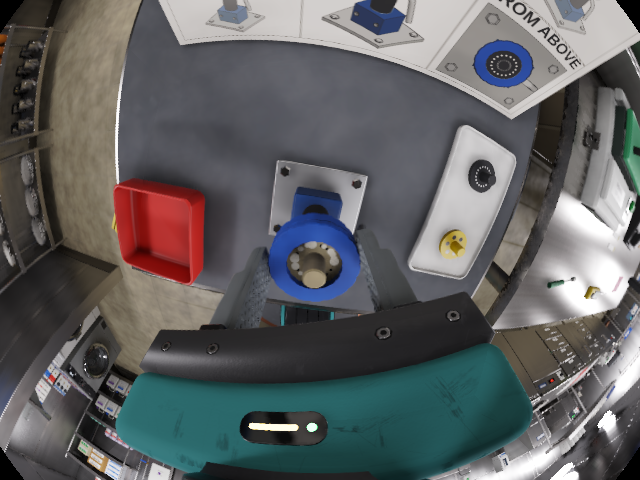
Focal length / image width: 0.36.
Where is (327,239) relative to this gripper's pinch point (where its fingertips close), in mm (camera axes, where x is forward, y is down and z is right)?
(-17, -8, 9)

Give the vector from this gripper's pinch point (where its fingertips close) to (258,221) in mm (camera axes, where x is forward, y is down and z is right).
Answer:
(116, -30, -69)

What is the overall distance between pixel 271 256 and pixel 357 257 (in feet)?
0.17

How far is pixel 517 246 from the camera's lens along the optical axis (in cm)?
126.9

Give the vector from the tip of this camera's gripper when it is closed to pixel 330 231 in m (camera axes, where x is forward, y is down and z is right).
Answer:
(-0.020, -0.012, 0.011)

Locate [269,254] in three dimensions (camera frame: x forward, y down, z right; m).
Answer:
(0.140, 0.009, -0.031)

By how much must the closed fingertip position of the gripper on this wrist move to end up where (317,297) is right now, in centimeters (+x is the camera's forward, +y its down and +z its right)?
(0.3, 3.2, 0.3)

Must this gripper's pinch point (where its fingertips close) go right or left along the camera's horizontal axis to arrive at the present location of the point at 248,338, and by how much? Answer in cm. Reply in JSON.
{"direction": "left", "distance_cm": 1.7}

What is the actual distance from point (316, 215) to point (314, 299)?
5.8 centimetres

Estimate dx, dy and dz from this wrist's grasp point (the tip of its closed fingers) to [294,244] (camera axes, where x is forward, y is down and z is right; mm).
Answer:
(-16, -5, -11)

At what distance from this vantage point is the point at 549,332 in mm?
1491

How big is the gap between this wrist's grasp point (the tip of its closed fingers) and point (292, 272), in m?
0.02

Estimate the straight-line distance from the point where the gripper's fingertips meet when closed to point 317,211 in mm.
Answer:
54

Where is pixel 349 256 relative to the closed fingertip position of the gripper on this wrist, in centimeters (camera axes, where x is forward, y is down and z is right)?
(-1.2, 0.3, 2.3)

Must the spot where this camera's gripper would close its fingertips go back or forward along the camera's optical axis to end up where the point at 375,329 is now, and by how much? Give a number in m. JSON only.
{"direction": "back", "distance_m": 0.095}

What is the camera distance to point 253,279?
11.7 cm

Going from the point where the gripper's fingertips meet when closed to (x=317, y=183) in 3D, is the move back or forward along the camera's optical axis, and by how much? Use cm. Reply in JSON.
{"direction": "forward", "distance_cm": 9.0}

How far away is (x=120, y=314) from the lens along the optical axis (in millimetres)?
1579

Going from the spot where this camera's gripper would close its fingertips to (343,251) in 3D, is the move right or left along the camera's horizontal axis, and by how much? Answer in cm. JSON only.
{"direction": "right", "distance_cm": 1.9}

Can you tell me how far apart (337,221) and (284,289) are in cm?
5.8
